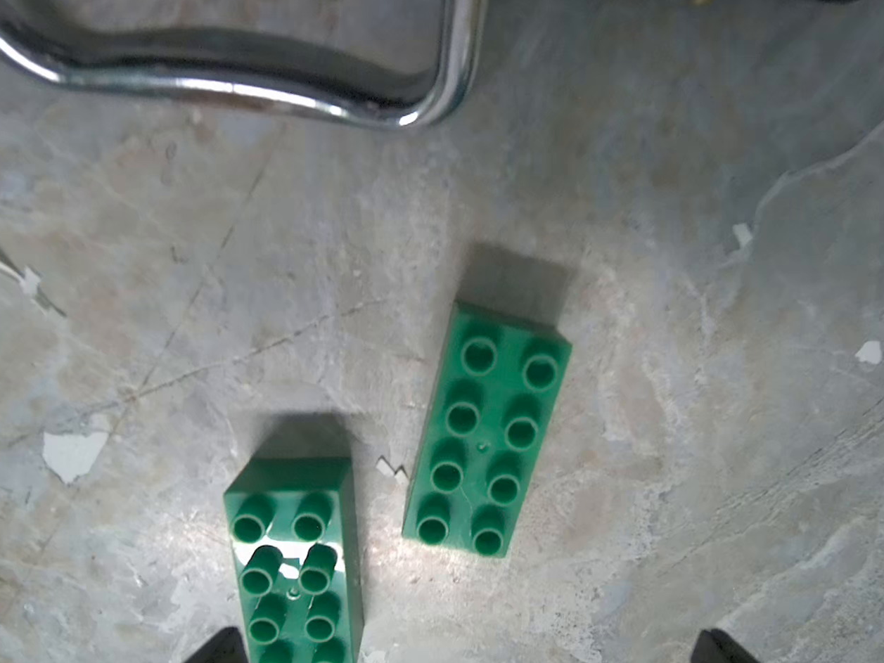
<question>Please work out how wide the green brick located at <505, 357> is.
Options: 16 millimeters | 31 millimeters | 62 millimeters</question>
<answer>31 millimeters</answer>
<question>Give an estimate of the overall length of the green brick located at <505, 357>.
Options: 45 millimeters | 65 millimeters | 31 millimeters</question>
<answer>65 millimeters</answer>
